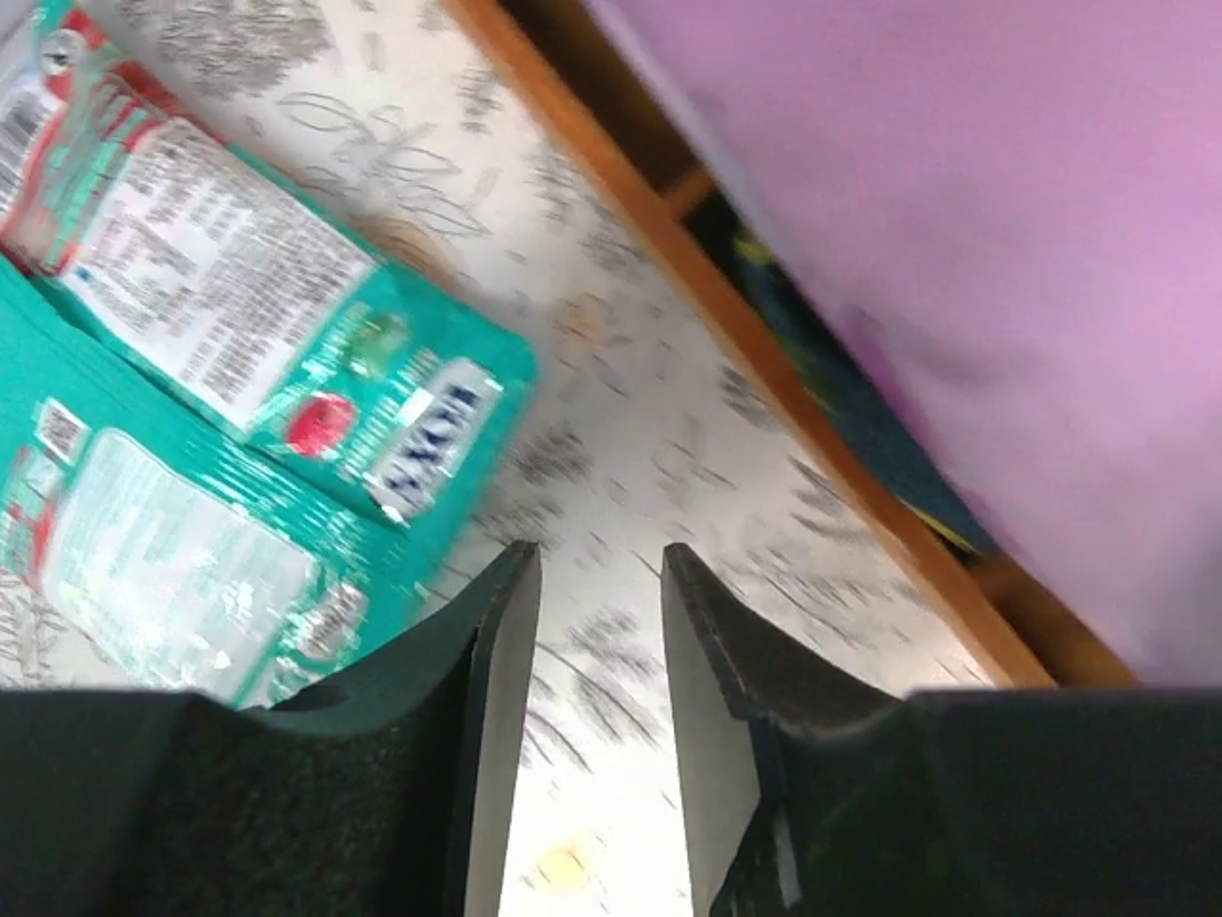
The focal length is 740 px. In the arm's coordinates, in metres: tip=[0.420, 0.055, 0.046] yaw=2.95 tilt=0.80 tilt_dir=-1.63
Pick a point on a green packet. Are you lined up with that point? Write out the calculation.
Green packet: at (214, 574)
Where the gripper would land if lowered straight down: (618, 531)
Error right in the image ≈ -0.098 m
Error up in the image ≈ -0.011 m
Image right, in the arm's axes = (cos(yaw), sin(yaw)) = (cos(2.95), sin(2.95)) = (-0.982, 0.190)
Image up, in the arm's axes = (-sin(yaw), cos(yaw)) = (-0.190, -0.982)
Move = error right × image right + error up × image up = -0.098 × (-0.982, 0.190) + (-0.011) × (-0.190, -0.982) = (0.098, -0.008) m
Goal = tip + move = (0.420, 0.055) + (0.098, -0.008) = (0.518, 0.047) m
Distance to move = √(0.098² + (-0.008)²) = 0.098 m
Lined up (within 0.02 m)? 0.098 ≥ 0.02, so no
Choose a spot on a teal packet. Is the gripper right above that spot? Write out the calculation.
Teal packet: at (159, 237)
Where the gripper would land if lowered straight down: (618, 531)
Error right in the image ≈ -0.104 m
Error up in the image ≈ 0.069 m
Image right, in the arm's axes = (cos(yaw), sin(yaw)) = (cos(2.95), sin(2.95)) = (-0.982, 0.190)
Image up, in the arm's axes = (-sin(yaw), cos(yaw)) = (-0.190, -0.982)
Move = error right × image right + error up × image up = -0.104 × (-0.982, 0.190) + 0.069 × (-0.190, -0.982) = (0.089, -0.088) m
Goal = tip + move = (0.420, 0.055) + (0.089, -0.088) = (0.509, -0.033) m
Distance to move = √(0.089² + (-0.088)²) = 0.125 m
Lined up (within 0.02 m)? 0.125 ≥ 0.02, so no
